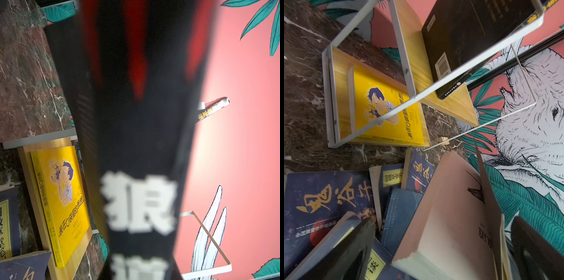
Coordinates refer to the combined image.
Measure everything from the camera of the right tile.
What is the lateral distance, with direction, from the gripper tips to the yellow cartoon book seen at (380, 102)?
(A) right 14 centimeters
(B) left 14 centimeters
B
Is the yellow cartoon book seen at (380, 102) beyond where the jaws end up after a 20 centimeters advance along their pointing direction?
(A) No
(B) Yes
B
